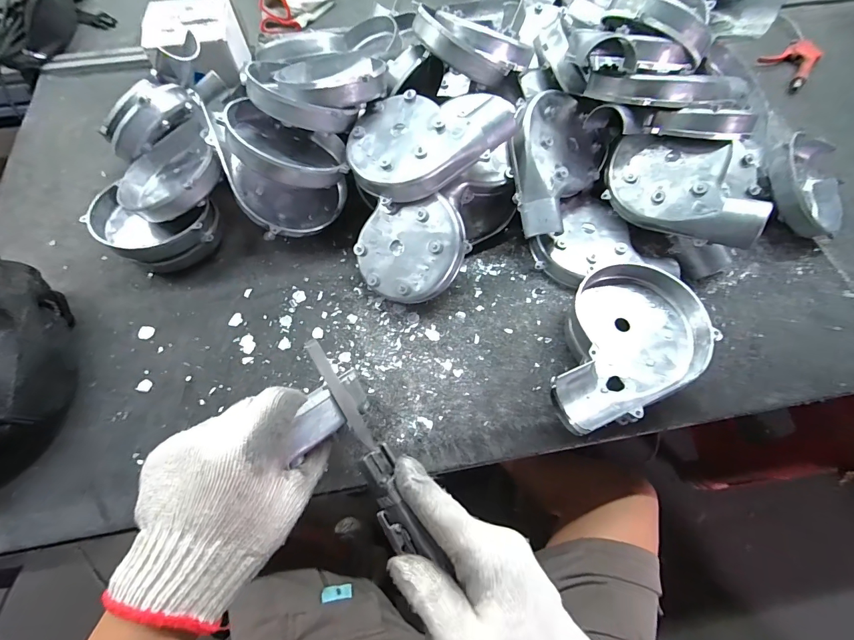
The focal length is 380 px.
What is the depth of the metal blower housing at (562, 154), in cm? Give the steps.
Edge pixels: (543, 91), (561, 232)
Actual span ≈ 19.3 cm
Span in the image = √((561 − 543)² + (232 − 91)²) = 142 px
Distance from the camera = focal length × actual span ÷ span in the image = 380 × 19.3 ÷ 142 = 51.6 cm
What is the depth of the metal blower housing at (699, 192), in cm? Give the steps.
Edge pixels: (605, 170), (773, 206)
Actual span ≈ 22.6 cm
Span in the image = √((773 − 605)² + (206 − 170)²) = 172 px
Distance from the camera = focal length × actual span ÷ span in the image = 380 × 22.6 ÷ 172 = 49.9 cm
